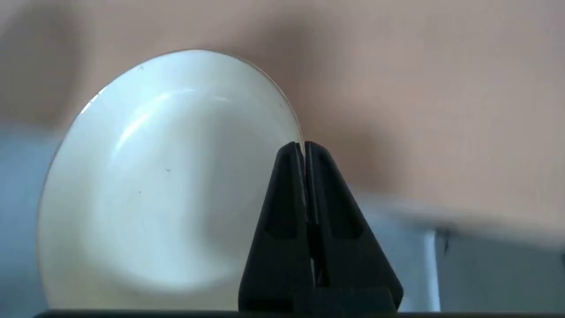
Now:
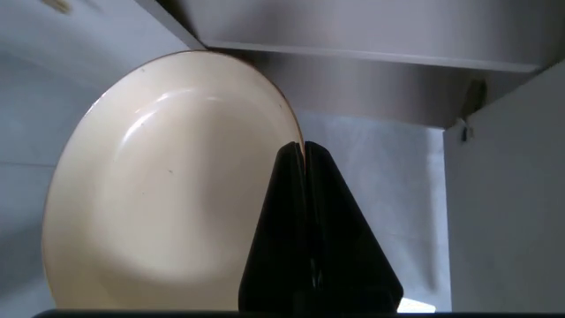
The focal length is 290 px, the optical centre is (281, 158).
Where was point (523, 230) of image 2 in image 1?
out of view
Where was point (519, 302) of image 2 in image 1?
out of view
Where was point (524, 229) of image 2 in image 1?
out of view
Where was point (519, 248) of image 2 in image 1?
out of view
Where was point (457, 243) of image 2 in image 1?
out of view
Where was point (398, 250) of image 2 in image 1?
out of view
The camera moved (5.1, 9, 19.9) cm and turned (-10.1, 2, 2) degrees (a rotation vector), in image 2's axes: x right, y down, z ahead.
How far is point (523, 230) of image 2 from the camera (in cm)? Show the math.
In image 1: out of view, so can't triangulate
Estimated depth ≈ 32.5 cm
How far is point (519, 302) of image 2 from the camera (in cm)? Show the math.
In image 1: out of view, so can't triangulate
Estimated depth ≈ 33.2 cm
